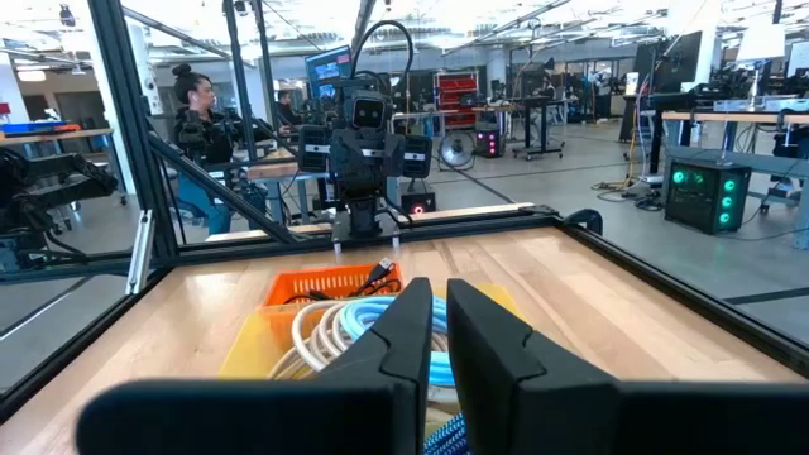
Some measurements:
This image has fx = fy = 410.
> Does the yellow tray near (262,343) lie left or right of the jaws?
left
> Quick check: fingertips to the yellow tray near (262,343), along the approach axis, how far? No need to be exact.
0.24 meters
